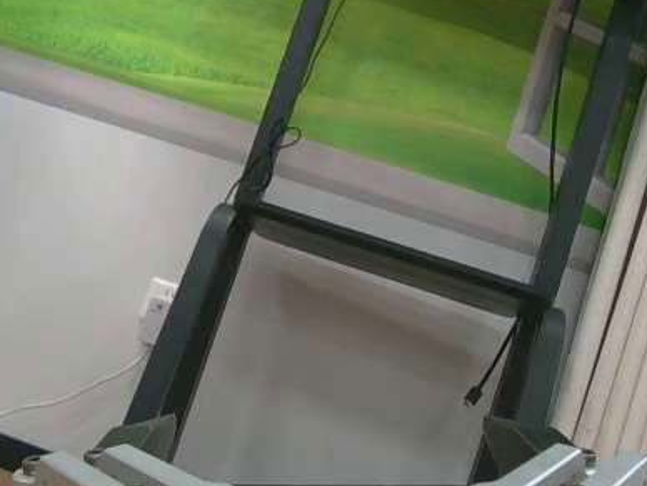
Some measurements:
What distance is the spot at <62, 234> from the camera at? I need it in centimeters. Roughly 124 cm.
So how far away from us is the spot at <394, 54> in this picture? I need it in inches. Somewhere near 50 in.
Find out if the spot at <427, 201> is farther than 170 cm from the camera No
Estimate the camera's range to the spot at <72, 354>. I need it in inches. 48 in from the camera.
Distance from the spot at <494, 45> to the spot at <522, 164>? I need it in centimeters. ~23 cm
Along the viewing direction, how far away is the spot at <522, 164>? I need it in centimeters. Roughly 123 cm.
